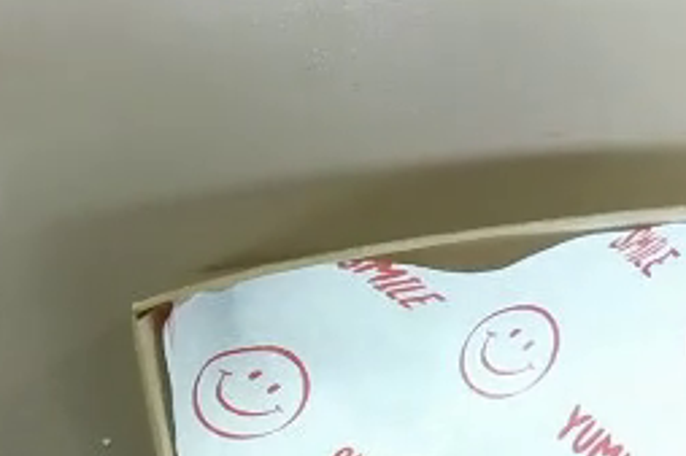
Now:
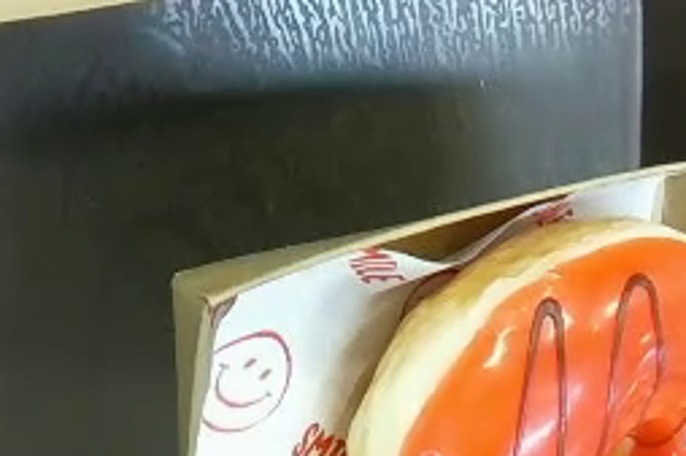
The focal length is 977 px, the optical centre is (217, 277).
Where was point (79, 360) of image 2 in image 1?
out of view
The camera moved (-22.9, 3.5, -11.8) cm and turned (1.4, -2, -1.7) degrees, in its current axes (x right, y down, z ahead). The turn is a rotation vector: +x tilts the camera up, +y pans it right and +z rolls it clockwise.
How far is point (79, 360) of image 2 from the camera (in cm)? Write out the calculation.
In image 1: out of view, so can't triangulate
Estimated depth ~ 26.5 cm
